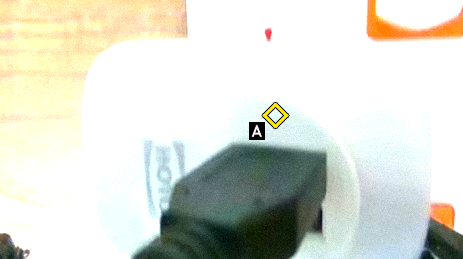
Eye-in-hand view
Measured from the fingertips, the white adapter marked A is four centimetres away.
